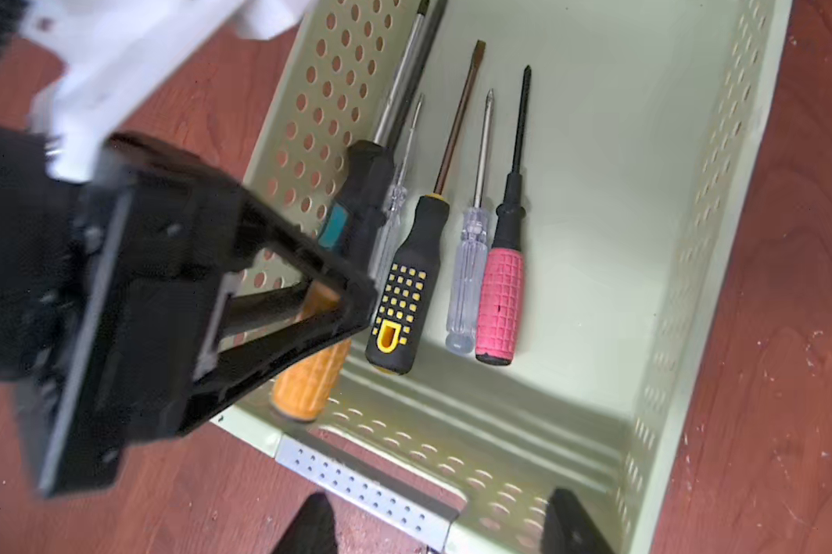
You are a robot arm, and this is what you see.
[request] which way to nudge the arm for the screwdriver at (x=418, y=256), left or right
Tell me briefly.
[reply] From what I can see, left.
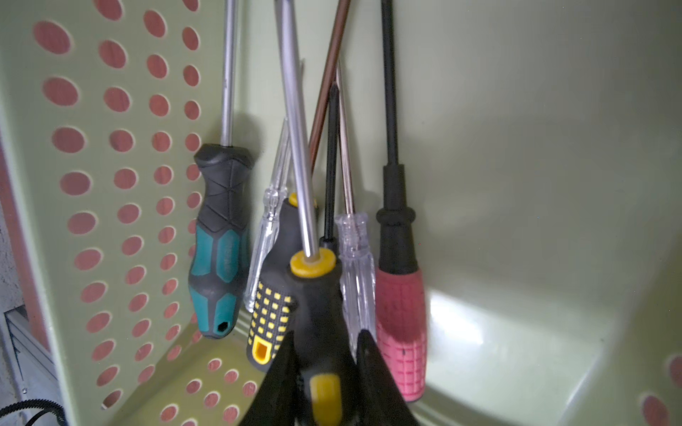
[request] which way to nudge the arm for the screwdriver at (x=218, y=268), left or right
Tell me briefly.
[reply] From what I can see, left.
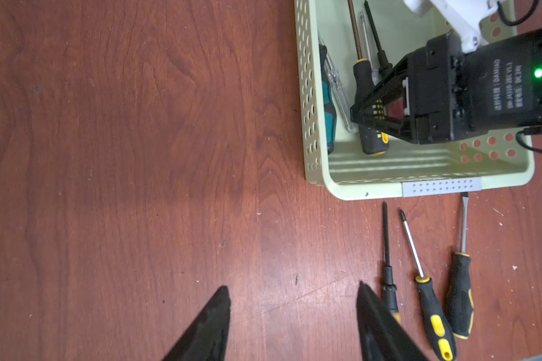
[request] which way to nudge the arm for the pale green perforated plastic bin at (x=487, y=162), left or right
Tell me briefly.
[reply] From what I can see, right.
